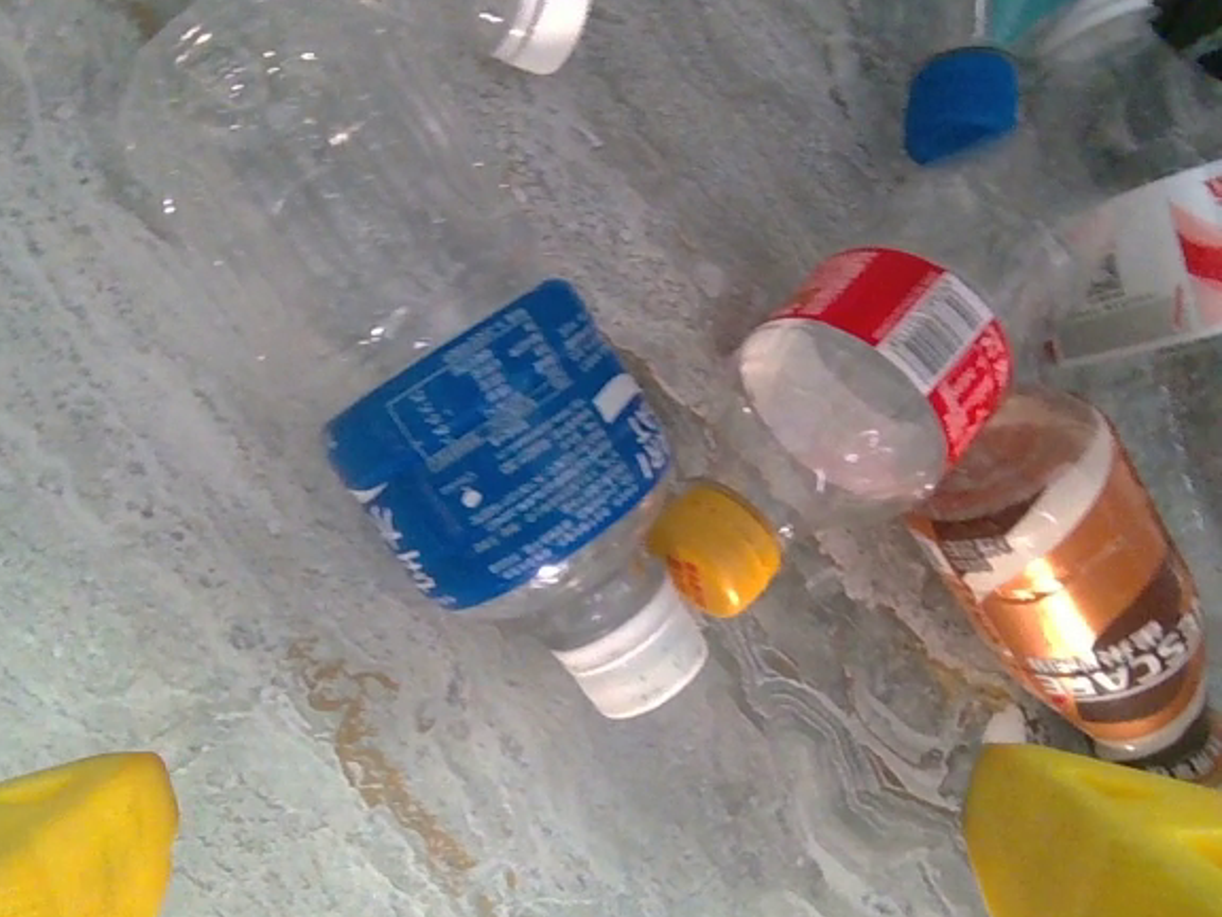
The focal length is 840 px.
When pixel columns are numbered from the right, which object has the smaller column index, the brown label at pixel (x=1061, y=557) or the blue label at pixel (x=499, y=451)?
the brown label

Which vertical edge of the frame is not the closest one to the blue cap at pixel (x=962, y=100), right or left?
left

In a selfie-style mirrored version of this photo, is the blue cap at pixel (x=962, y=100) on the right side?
no

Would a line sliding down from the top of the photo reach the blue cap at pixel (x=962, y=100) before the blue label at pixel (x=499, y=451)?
yes

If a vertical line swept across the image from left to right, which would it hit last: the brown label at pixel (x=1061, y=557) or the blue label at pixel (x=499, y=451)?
the brown label

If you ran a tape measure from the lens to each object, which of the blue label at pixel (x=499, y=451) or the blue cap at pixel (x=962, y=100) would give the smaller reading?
the blue label

